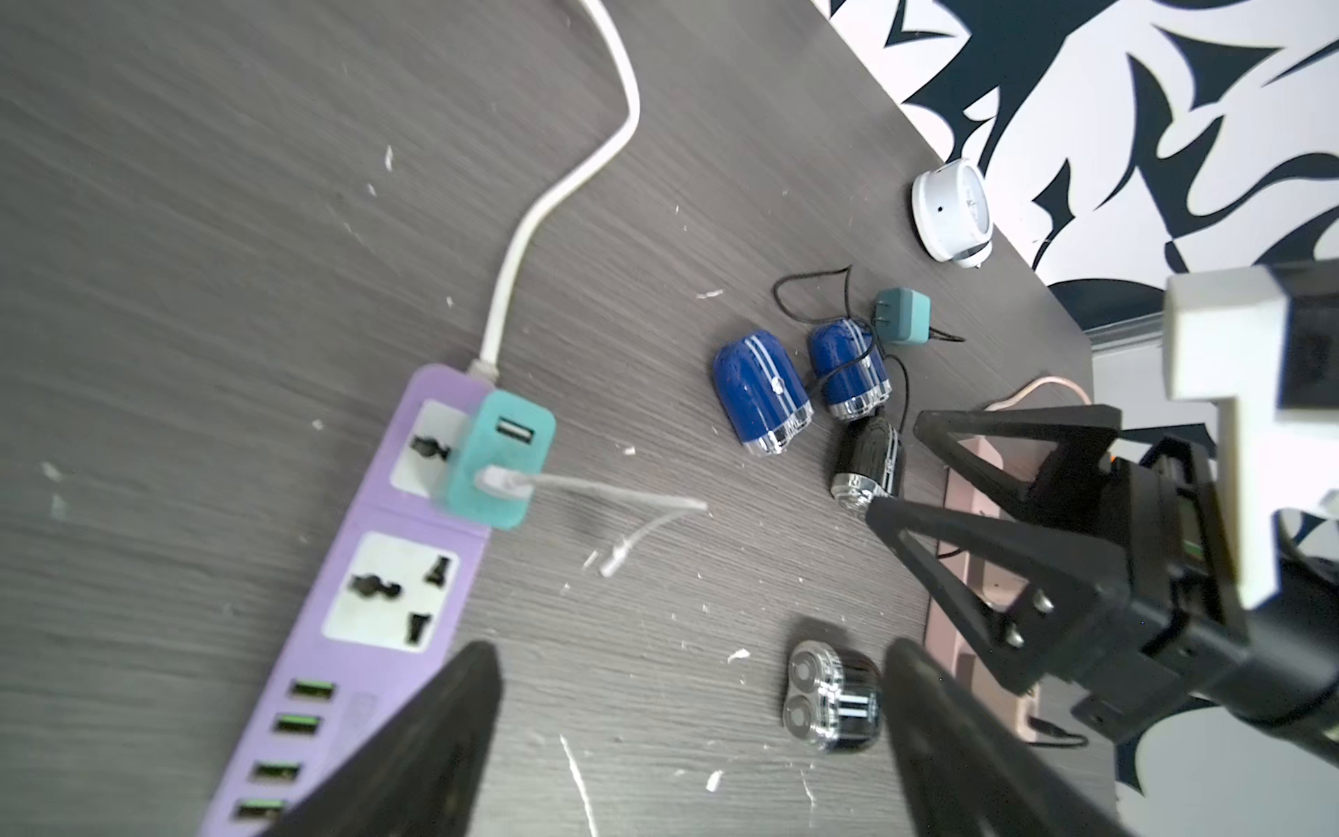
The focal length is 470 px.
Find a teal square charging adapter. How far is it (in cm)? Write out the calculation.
Position in the image: (899, 303)
Edges: (874, 316), (929, 316)
Span in pixels = 929 - 874 = 55 px
Actual span ≈ 5.1 cm
Depth = focal length · actual span / span in pixels = 470 · 5.1 / 55 = 43.6 cm
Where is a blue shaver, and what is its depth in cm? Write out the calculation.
Position in the image: (764, 399)
Edges: (736, 341), (787, 444)
Span in pixels = √((787 - 736)² + (444 - 341)²) = 115 px
Actual span ≈ 6.8 cm
Depth = focal length · actual span / span in pixels = 470 · 6.8 / 115 = 27.8 cm
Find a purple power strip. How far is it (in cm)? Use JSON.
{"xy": [369, 640], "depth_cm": 16.1}
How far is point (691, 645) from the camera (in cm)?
26.5
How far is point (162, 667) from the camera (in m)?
0.155
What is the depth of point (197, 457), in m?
0.168
